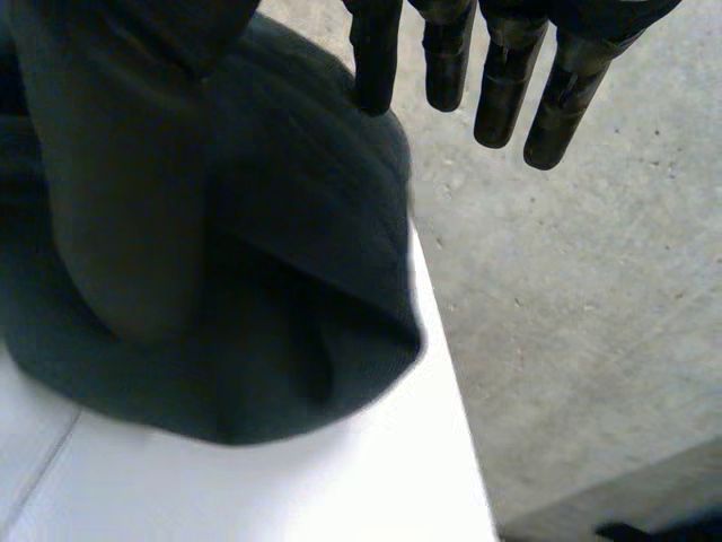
Operator: Give the 3D distance separating the surface at (632, 376) and the surface at (643, 498).
Robot: roughly 457 millimetres
Operator: distance from the surface at (578, 273) to the concrete floor at (564, 315)?
Robot: roughly 80 millimetres
Operator: How far off is the concrete floor at (564, 315) from whoever took this picture?
Robot: roughly 691 millimetres
Operator: How far does the camera sit from the surface at (520, 373)?
Robot: roughly 766 millimetres
Operator: What's the length of the vector from the surface at (695, 28) to the surface at (520, 373)?
Robot: roughly 534 millimetres
Operator: Along the viewing direction, how far away is the surface at (677, 139)?
Robot: roughly 535 millimetres
Operator: Is the surface at (695, 28) more than 1100 millimetres from where the picture was taken?
Robot: no
Operator: The surface at (476, 386) is it farther from camera than the surface at (643, 498)?
Robot: no
